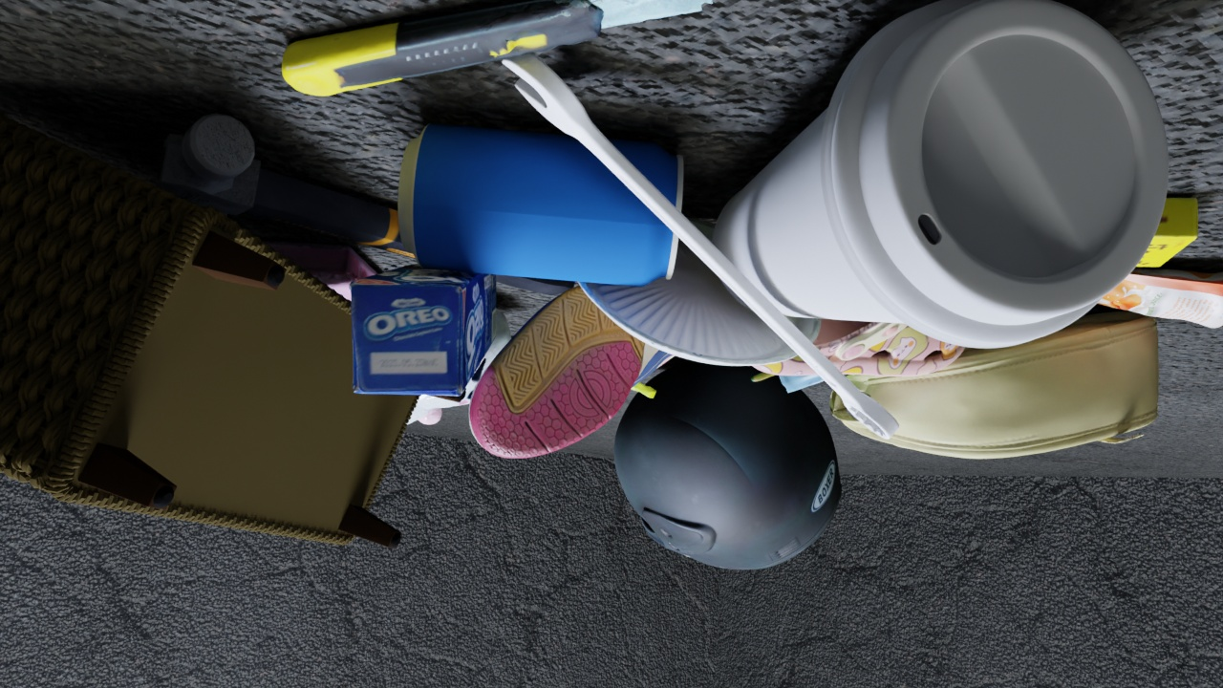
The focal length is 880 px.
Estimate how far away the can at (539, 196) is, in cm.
48.2
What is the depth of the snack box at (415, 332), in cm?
52.8
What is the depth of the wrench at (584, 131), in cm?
43.1
